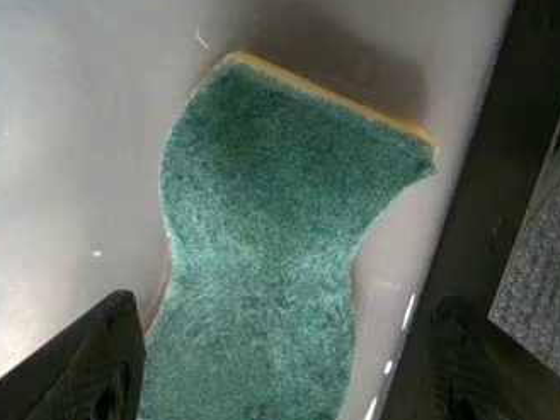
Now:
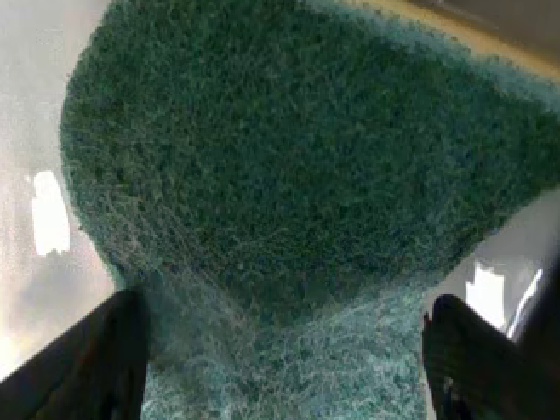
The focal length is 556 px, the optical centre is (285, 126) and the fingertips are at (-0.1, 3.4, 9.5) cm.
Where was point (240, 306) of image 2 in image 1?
[252, 249]
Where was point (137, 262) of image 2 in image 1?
[192, 232]
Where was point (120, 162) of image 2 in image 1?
[192, 171]
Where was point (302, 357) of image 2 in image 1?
[284, 285]
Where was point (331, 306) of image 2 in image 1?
[300, 251]
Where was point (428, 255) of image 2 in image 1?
[349, 223]
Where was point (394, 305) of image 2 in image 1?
[334, 255]
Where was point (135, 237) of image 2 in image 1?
[194, 216]
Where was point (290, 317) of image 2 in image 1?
[278, 255]
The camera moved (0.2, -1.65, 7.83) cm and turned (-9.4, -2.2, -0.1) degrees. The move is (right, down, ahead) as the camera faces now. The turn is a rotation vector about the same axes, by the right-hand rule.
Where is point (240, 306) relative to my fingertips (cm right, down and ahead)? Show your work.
In image 1: (252, 249)
Lens distortion: small
Without the rotation = (252, 249) rotated by (9.4, 2.2, 0.1) degrees = (274, 156)
Parallax in y = 156 - 306 = -150 px
Pixels from centre = 156 - 126 = 30 px
Depth = (focal length * move down - pixels from centre * move ahead) / parallax = (556 * (-1.65) - 30 * 7.83) / (-150) = (-917.4 - 234.9) / (-150) = -1152.3 / (-150) = 7.7 cm
Right of the camera = (x - centre x) * depth / focal length = (240 - 285) * 7.7 / 556 = -0.6 cm
Down from the camera = (y - centre y) * depth / focal length = (306 - 126) * 7.7 / 556 = 2.5 cm
Offset = (right, down, depth) - fingertips = (-0.6, 2.5, 7.7) - (-0.1, 3.4, 9.5) = (-0.5, -0.9, -1.8) cm
Between the fingers? maybe
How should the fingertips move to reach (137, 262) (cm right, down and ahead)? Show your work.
In image 1: (192, 232)
Lens distortion: small
Without the rotation = (192, 232) rotated by (9.4, 2.2, 0.1) degrees = (215, 139)
Parallax in y = 139 - 262 = -123 px
Pixels from centre = 139 - 126 = 13 px
Depth = (focal length * move down - pixels from centre * move ahead) / parallax = (556 * (-1.65) - 13 * 7.83) / (-123) = (-917.4 - 101.79) / (-123) = -1019.19 / (-123) = 8.3 cm
Right of the camera = (x - centre x) * depth / focal length = (137 - 285) * 8.3 / 556 = -2.2 cm
Down from the camera = (y - centre y) * depth / focal length = (262 - 126) * 8.3 / 556 = 2.0 cm
Offset = (right, down, depth) - fingertips = (-2.2, 2.0, 8.3) - (-0.1, 3.4, 9.5) = (-2.1, -1.4, -1.2) cm
Between the fingers? maybe
